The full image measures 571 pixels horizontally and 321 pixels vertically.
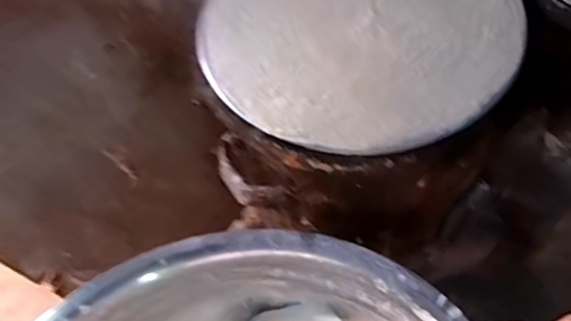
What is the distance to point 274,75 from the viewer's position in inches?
23.75

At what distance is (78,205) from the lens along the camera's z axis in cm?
98.2

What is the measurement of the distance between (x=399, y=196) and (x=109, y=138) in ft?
1.856

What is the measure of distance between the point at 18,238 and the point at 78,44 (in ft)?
0.988

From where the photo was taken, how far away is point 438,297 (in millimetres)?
561

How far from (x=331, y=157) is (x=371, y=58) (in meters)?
0.129

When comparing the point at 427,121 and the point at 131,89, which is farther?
the point at 131,89

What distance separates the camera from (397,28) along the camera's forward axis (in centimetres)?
61.2

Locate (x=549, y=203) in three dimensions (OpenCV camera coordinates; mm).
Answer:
(504, 82, 981)

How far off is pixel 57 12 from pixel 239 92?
0.369m

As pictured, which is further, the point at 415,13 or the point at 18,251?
the point at 18,251

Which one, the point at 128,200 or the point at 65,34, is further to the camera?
the point at 128,200

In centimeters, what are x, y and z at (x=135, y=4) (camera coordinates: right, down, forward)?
(-22.7, -24.2, 89.1)

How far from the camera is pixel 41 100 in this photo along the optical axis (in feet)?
2.823

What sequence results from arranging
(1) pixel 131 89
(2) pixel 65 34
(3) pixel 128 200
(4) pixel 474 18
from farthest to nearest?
(3) pixel 128 200 > (1) pixel 131 89 > (2) pixel 65 34 > (4) pixel 474 18

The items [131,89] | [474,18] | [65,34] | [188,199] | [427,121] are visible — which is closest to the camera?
[427,121]

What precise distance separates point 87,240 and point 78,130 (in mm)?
210

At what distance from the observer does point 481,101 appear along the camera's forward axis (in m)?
0.547

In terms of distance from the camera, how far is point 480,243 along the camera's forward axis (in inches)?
36.88

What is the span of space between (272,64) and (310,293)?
27.6 centimetres

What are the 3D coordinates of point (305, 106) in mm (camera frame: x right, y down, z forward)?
(23, -57, 574)

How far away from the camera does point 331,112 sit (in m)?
0.567

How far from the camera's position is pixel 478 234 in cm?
93.2
